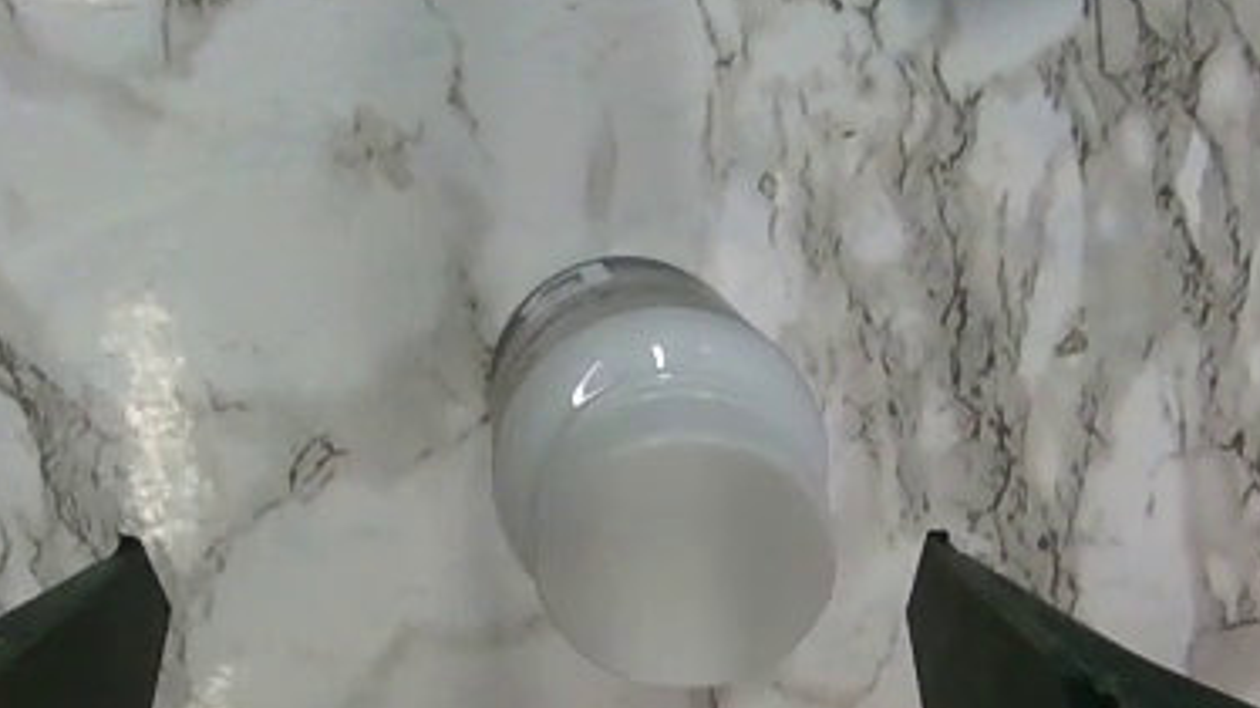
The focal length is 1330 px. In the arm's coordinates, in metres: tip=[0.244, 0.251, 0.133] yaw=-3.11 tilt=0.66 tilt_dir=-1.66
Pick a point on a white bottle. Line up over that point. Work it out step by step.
White bottle: pixel (662, 463)
Spot straight below the gripper: (521, 532)
Gap right in the image ~ 0.016 m
Gap up in the image ~ 0.011 m
Image right, in the arm's axes = (cos(yaw), sin(yaw)) = (cos(-3.11), sin(-3.11)) = (-1.000, -0.032)
Image up, in the arm's axes = (-sin(yaw), cos(yaw)) = (0.032, -1.000)
Move = gap right * image right + gap up * image up = 0.016 * (-1.000, -0.032) + 0.011 * (0.032, -1.000) = (-0.016, -0.012) m
New position = tip + move = (0.244, 0.251) + (-0.016, -0.012) = (0.228, 0.239) m
Length of the move = sqrt((-0.016)**2 + (-0.012)**2) = 0.02000 m
Lined up before the move (within 0.02 m)? 0.02000 >= 0.02, so no
